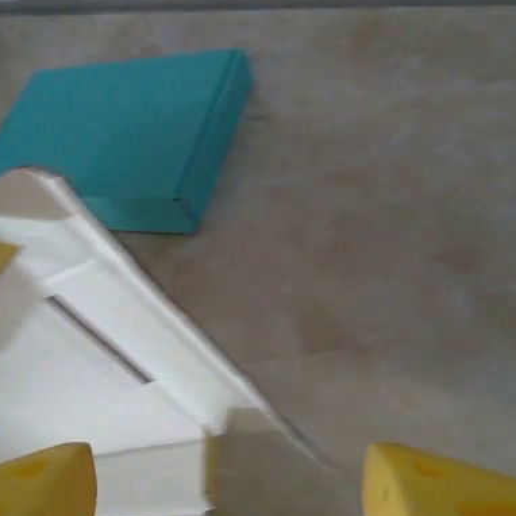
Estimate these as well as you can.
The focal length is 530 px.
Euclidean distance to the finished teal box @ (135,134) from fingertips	30 centimetres
